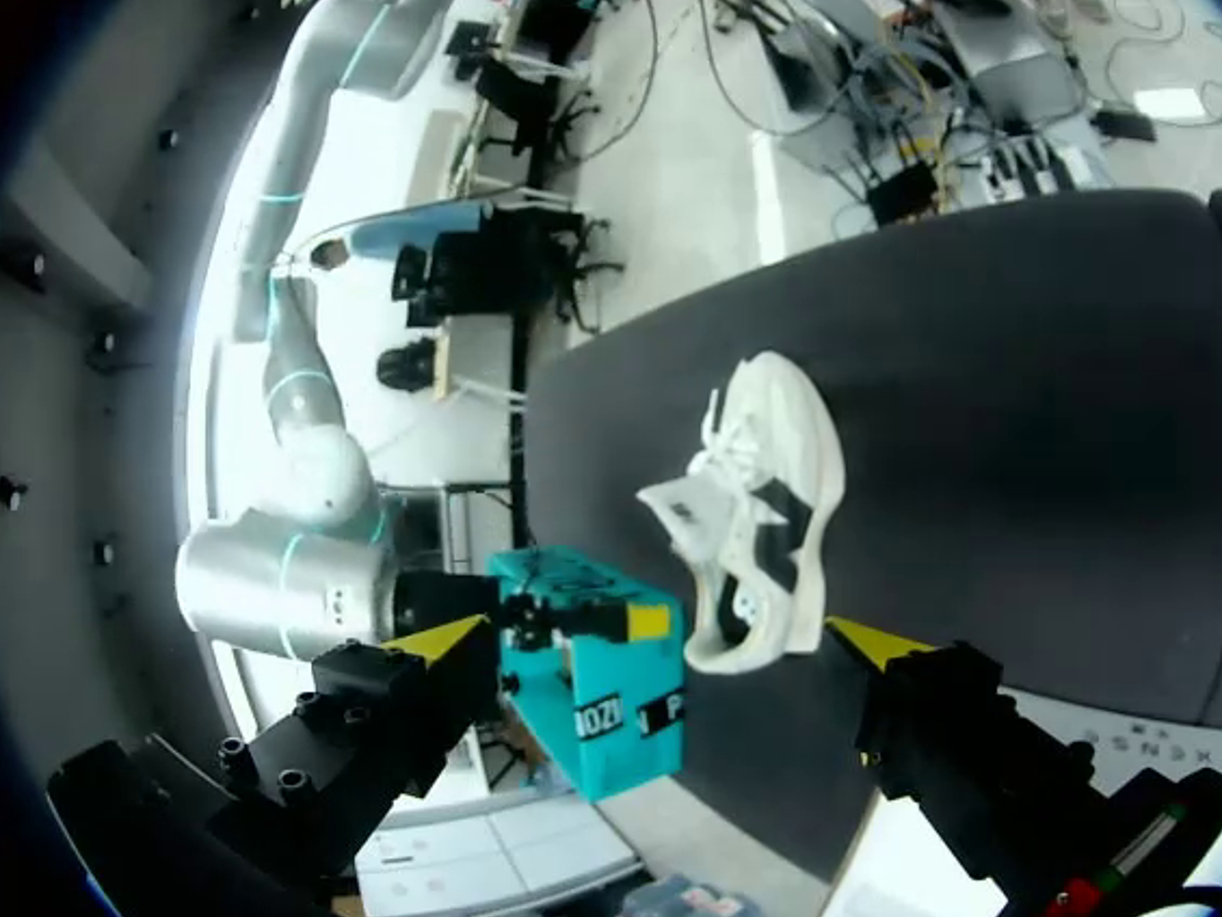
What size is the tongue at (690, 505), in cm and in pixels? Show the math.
Actual size ≈ 6.2 cm
Endpoints: (673, 481), (719, 547)
Size in pixels = √((719 − 673)² + (547 − 481)²) = 80 px
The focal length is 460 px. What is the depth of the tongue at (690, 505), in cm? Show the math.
Distance from the camera = focal length × actual size ÷ size in pixels = 460 × 6.2 ÷ 80 = 35.6 cm
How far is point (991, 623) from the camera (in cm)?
25.7
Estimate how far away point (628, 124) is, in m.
2.142
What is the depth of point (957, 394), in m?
0.289
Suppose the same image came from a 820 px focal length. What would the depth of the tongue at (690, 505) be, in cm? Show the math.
Distance from the camera = focal length × actual size ÷ size in pixels = 820 × 6.2 ÷ 80 = 63.5 cm
